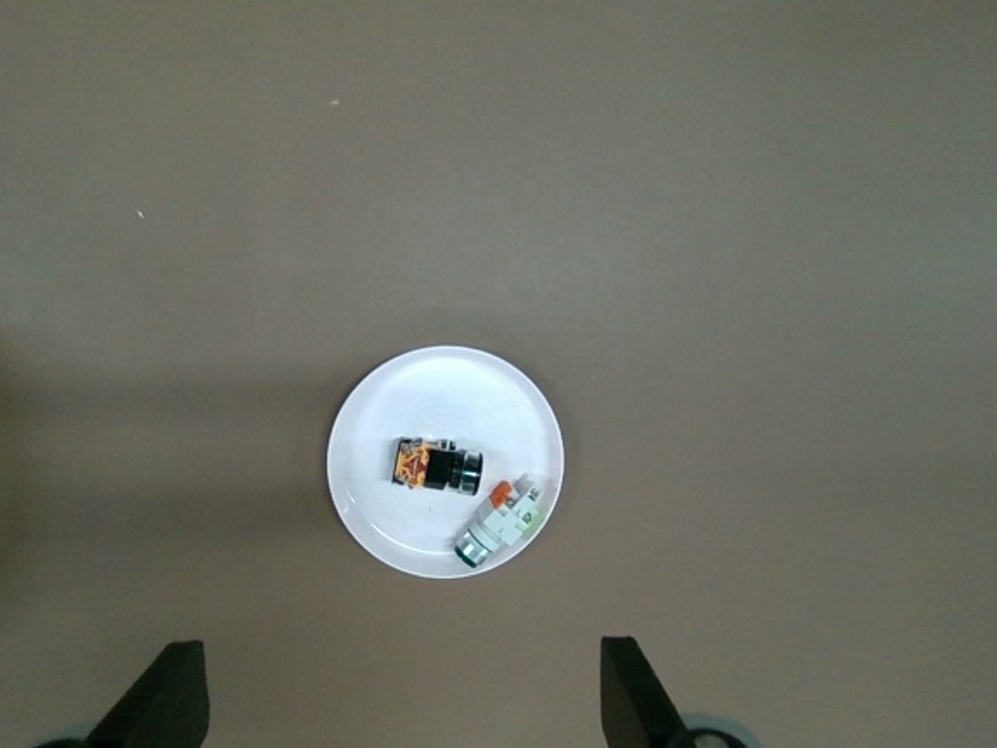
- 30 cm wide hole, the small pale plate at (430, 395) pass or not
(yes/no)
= Yes.
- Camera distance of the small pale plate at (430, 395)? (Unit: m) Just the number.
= 0.526
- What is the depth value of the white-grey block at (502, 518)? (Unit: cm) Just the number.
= 51.0
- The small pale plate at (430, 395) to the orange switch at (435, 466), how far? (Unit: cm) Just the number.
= 5.8
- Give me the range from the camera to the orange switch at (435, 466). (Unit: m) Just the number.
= 0.507
